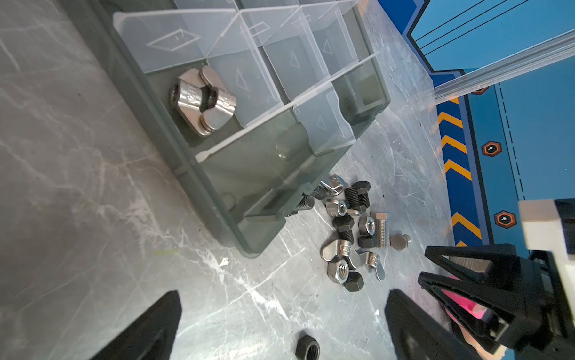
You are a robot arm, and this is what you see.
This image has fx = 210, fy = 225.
What distance separates the surface at [224, 55] from the camera? (in centimetres)
Answer:
16cm.
What distance separates the surface at [99, 85] from the camera? (in centimetres)
Answer:
13cm.
What distance separates the surface at [521, 113] from the camera? (in centimetres)
Answer:
63cm.
What distance separates the surface at [280, 223] from the camera? (in centimetres)
Answer:
15cm.
What distance separates the surface at [347, 197] from the camera? (in centimetres)
Answer:
29cm.
